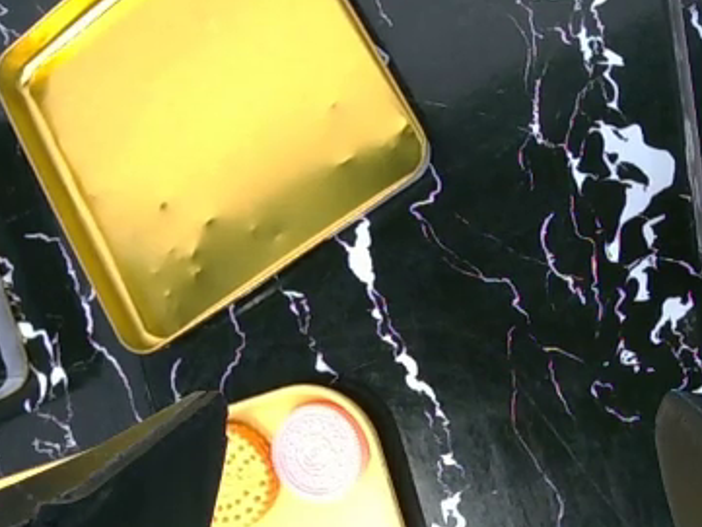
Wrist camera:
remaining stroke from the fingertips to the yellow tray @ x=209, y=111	22.8cm
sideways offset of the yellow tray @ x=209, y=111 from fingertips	11.2cm left
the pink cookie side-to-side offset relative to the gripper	5.4cm left
